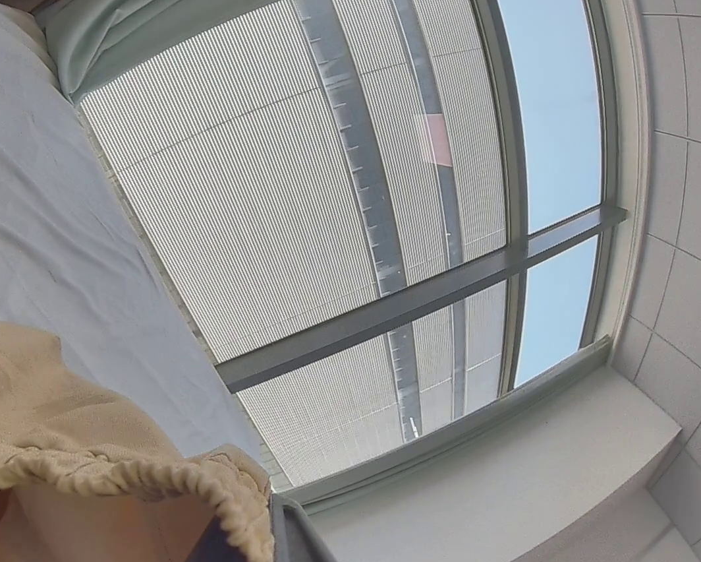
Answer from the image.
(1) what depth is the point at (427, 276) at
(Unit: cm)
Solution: 174.5 cm.
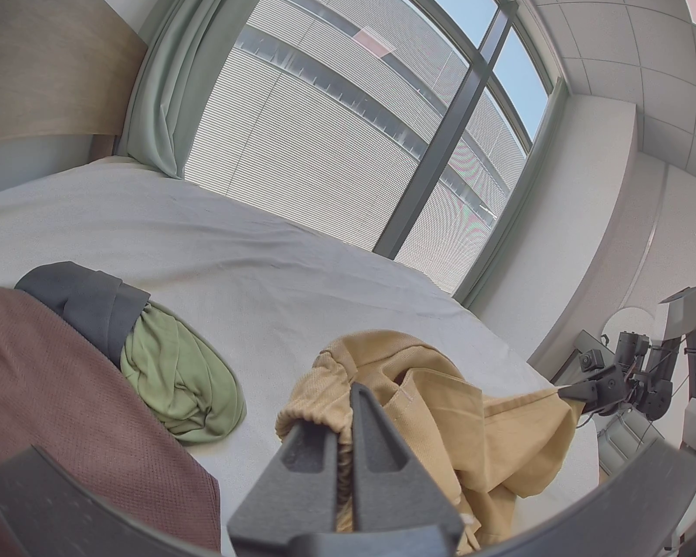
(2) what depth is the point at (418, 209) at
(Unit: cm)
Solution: 142.1 cm.
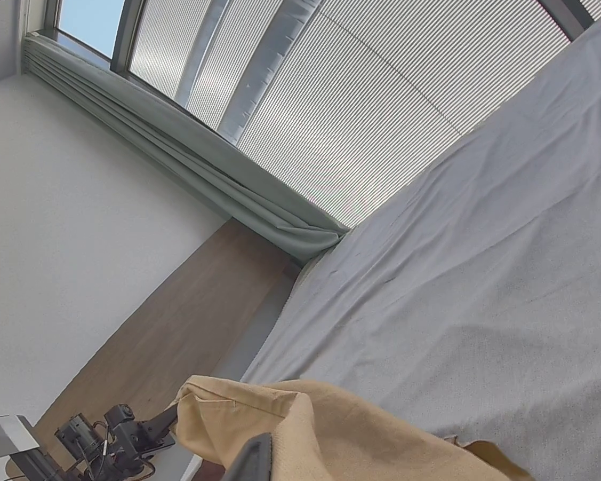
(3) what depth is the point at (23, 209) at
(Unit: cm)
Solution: 89.2 cm.
